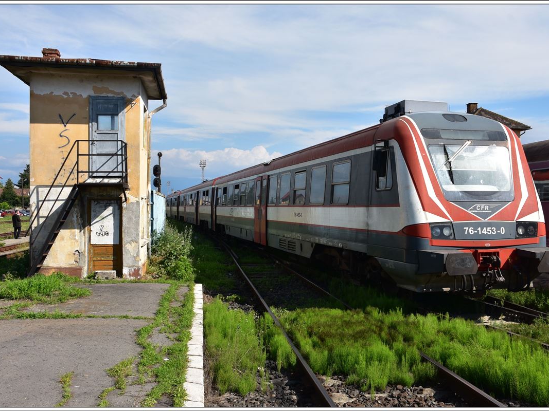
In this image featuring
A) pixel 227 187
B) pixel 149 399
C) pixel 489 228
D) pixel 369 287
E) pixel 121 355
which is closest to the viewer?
pixel 149 399

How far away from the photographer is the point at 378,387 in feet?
16.8

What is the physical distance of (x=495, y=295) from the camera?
885 centimetres

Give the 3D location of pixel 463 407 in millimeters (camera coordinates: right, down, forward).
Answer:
(1974, 2105, 4699)

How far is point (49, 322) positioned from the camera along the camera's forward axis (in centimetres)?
726

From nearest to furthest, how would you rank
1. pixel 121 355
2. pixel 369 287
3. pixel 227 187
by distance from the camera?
pixel 121 355, pixel 369 287, pixel 227 187

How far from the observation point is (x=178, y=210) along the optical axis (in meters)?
40.7

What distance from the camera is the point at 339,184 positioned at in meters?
9.73

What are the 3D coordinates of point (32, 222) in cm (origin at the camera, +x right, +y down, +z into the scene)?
(-597, 41, 1135)

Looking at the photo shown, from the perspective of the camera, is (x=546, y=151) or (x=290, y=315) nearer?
(x=290, y=315)

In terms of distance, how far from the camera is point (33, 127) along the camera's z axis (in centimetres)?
1150

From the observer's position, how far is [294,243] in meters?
12.5

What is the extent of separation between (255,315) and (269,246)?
7709 millimetres

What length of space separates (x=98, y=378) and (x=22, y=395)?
28.1 inches

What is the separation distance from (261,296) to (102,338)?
409 centimetres

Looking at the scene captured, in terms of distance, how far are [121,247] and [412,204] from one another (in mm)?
7839

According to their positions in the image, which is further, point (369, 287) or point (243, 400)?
point (369, 287)

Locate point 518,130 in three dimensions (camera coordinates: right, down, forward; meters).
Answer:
(16.96, -5.24, 31.27)

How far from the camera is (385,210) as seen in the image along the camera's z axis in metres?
7.85

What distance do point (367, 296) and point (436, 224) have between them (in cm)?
220

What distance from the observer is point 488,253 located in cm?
724

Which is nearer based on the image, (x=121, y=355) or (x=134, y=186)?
(x=121, y=355)

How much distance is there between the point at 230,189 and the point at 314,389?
51.9 ft
